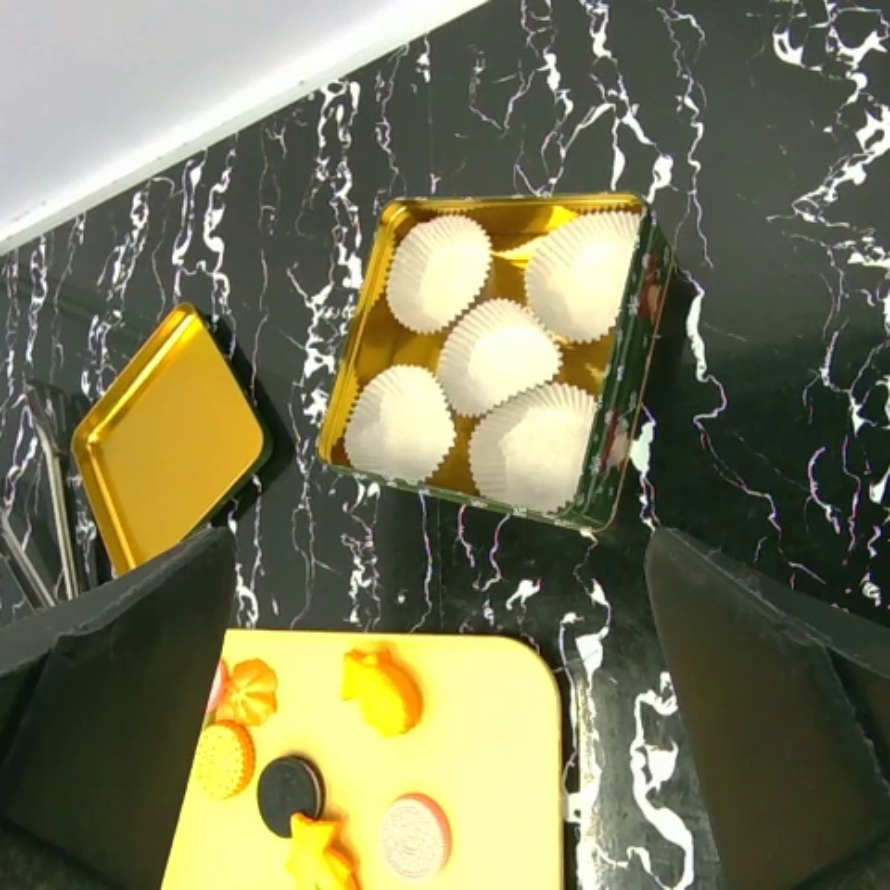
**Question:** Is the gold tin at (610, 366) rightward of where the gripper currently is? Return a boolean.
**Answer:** true

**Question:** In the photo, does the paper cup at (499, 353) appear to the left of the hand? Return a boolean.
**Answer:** false

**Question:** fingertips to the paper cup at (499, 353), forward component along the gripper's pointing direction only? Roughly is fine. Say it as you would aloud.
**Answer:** nine inches

